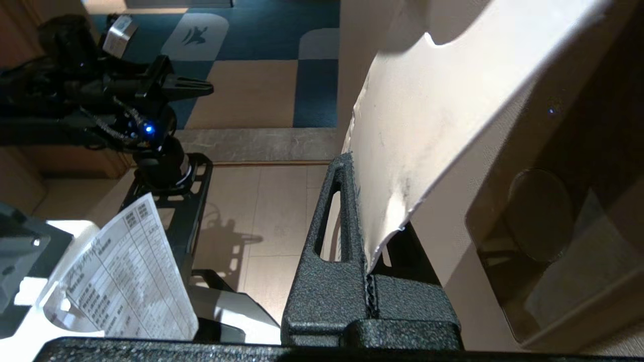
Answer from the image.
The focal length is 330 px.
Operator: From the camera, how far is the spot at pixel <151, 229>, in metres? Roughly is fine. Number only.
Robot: 0.39
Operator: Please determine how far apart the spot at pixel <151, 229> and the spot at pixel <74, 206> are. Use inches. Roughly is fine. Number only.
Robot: 48
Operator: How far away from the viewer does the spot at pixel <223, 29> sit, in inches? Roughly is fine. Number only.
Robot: 95
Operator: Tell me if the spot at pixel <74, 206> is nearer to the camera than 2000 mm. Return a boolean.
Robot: true
